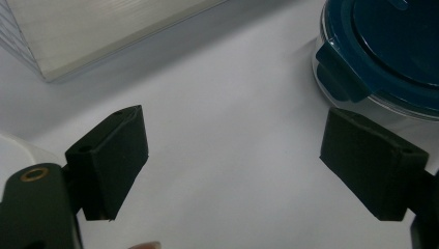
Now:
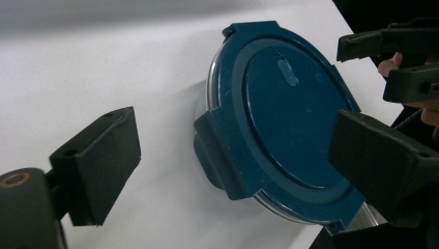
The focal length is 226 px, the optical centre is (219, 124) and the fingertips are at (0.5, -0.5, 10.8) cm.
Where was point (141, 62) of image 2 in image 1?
[258, 46]
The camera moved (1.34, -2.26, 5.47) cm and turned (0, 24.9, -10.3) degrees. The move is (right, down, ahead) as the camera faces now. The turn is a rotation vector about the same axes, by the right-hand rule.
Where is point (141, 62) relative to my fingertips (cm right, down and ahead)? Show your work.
In image 1: (258, 46)
Lens distortion: small
With the camera's turn undone = (258, 46) rotated by (0, -24.9, 10.3) degrees = (172, 45)
Parallax in x = 172 − 141 = 31 px
Pixels from centre = 172 − 219 = -47 px
Depth = (focal length × move right − pixels from centre × move ahead) ÷ parallax = (226 × 1.34 − (-47) × 5.47) ÷ 31 = (302.84 − (-257.09)) ÷ 31 = 559.93 ÷ 31 = 18.1 cm
Right of the camera = (x − centre x) × depth ÷ focal length = (141 − 219) × 18.1 ÷ 226 = -6.2 cm
Down from the camera = (y − centre y) × depth ÷ focal length = (62 − 124) × 18.1 ÷ 226 = -5.0 cm
From the fingertips = (right, down, depth) − fingertips = (-6.2, -5.0, 18.1) − (0.5, -0.5, 10.8) = (-6.7, -4.5, 7.3) cm
Between the fingers? no
